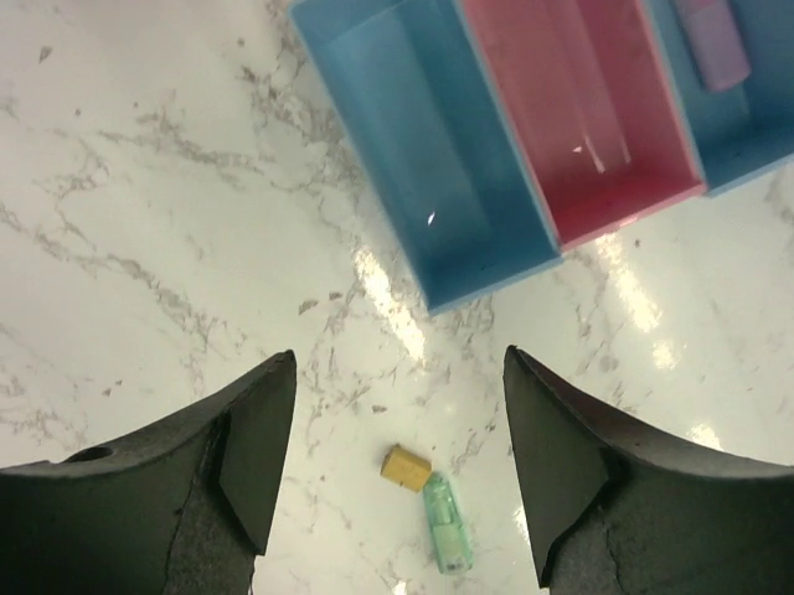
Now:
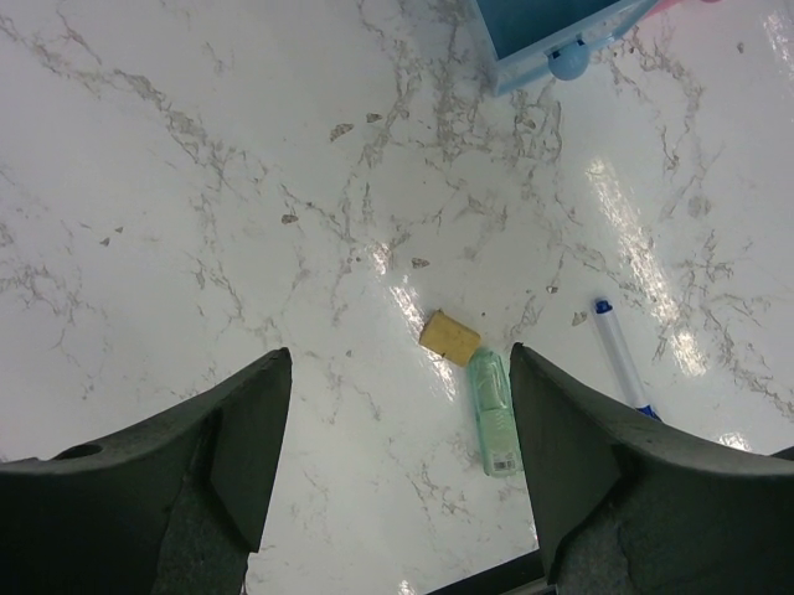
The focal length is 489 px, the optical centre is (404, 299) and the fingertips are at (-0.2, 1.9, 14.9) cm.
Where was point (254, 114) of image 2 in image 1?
[232, 292]
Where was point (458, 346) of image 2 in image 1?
[413, 476]
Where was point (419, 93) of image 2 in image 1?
[373, 277]
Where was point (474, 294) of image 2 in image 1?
[425, 432]
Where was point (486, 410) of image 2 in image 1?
[438, 525]
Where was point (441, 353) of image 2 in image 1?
[399, 482]
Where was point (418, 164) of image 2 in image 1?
[375, 332]
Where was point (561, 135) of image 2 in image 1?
[493, 310]
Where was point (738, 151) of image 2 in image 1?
[639, 322]
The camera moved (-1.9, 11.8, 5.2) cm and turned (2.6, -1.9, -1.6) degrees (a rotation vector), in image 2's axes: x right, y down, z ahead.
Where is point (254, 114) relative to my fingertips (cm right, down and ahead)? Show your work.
Same point in image 1: (232, 292)
Lens distortion: small
With the camera's turn undone = (232, 292) rotated by (-2.6, 1.9, 1.6) degrees = (250, 310)
Shift in y = 310 − 114 = 196 px
Pixels from centre = 310 − 299 = 11 px
Depth = (focal length × move down − pixels from centre × move ahead) ÷ shift = (489 × 11.8 − 11 × 5.2) ÷ 196 = (5770.2 − 57.2) ÷ 196 = 5713 ÷ 196 = 29.1 cm
Right of the camera = (x − centre x) × depth ÷ focal length = (254 − 404) × 29.1 ÷ 489 = -8.9 cm
Down from the camera = (y − centre y) × depth ÷ focal length = (114 − 299) × 29.1 ÷ 489 = -11.0 cm
From the fingertips = (right, down, depth) − fingertips = (-8.9, -11.0, 29.1) − (-0.2, 1.9, 14.9) = (-8.7, -12.9, 14.2) cm
Would the fingertips close on that exact spot? no
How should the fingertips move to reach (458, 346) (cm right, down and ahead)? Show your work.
Same point in image 1: (413, 476)
Lens distortion: small
With the camera's turn undone = (413, 476) rotated by (-2.6, 1.9, 1.6) degrees = (424, 502)
Shift in y = 502 − 346 = 156 px
Pixels from centre = 502 − 299 = 203 px
Depth = (focal length × move down − pixels from centre × move ahead) ÷ shift = (489 × 11.8 − 203 × 5.2) ÷ 156 = (5770.2 − 1055.6) ÷ 156 = 4714.6 ÷ 156 = 30.2 cm
Right of the camera = (x − centre x) × depth ÷ focal length = (458 − 404) × 30.2 ÷ 489 = 3.3 cm
Down from the camera = (y − centre y) × depth ÷ focal length = (346 − 299) × 30.2 ÷ 489 = 2.9 cm
From the fingertips = (right, down, depth) − fingertips = (3.3, 2.9, 30.2) − (-0.2, 1.9, 14.9) = (3.5, 1.0, 15.3) cm
Would the fingertips close on that exact spot? no
